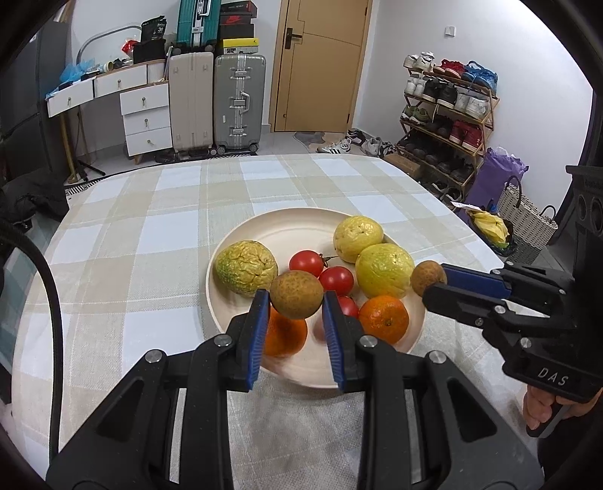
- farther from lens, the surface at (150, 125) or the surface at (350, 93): surface at (350, 93)
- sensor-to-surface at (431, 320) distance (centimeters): 19.4
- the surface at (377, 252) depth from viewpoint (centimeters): 18.8
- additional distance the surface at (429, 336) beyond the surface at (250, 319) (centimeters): 8.5
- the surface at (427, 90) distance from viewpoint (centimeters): 110.6
